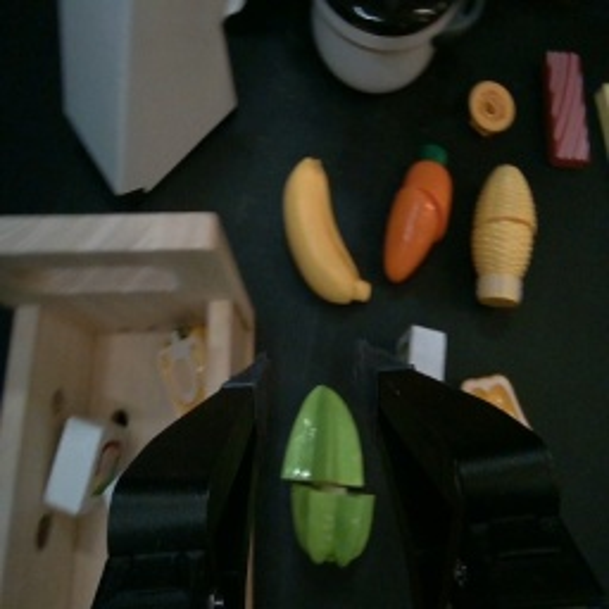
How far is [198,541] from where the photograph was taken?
0.227 ft

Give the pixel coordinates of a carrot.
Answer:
(419, 215)

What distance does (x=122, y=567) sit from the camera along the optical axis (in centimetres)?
6.8

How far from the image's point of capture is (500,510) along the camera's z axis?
71 millimetres

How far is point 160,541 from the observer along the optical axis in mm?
69

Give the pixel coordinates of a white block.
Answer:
[141,86]

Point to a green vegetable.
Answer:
(329, 472)

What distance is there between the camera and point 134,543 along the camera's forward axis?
0.225 ft

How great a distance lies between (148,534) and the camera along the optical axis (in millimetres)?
69

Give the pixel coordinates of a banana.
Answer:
[324, 227]

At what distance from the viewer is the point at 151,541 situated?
69 mm

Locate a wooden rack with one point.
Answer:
(98, 334)

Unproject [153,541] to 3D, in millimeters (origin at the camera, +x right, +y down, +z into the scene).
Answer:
(-28, 33, 69)

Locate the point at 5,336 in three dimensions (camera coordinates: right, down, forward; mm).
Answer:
(-211, 15, 259)

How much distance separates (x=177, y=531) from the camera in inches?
2.70
